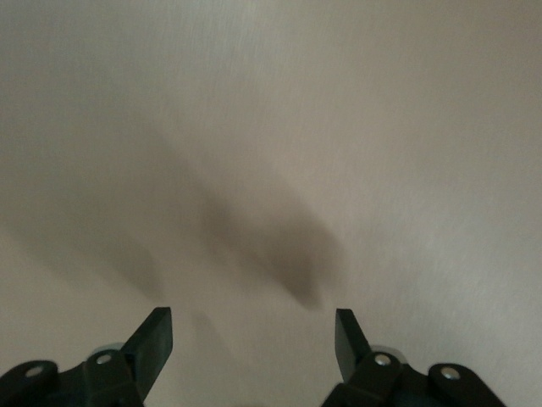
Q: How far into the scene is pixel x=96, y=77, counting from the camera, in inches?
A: Around 6 inches.
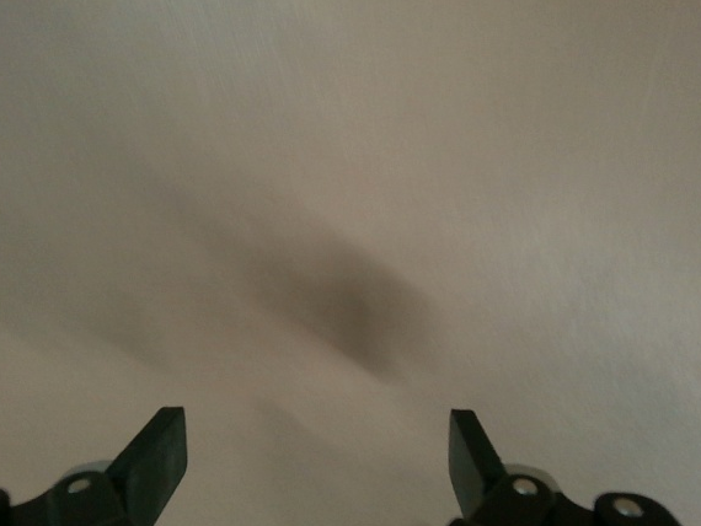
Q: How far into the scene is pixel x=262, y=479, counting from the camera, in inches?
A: Around 8 inches.
